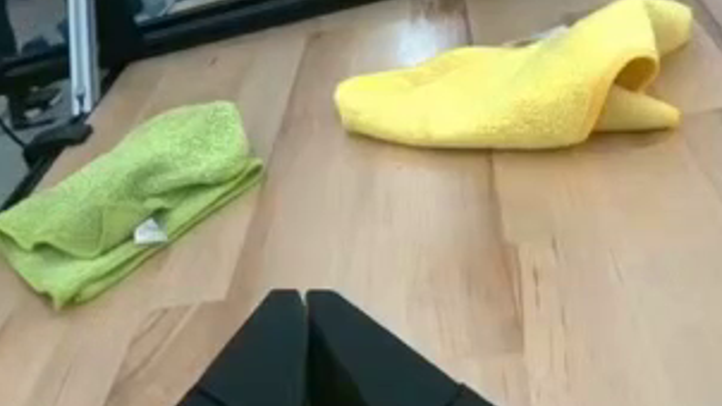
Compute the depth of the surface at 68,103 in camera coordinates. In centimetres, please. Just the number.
69.6
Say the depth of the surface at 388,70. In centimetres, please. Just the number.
58.2
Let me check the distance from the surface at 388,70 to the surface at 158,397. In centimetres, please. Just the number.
32.4
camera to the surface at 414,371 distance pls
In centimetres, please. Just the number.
8.1
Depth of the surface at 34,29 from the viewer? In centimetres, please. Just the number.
78.9
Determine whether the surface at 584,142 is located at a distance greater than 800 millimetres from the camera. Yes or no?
No
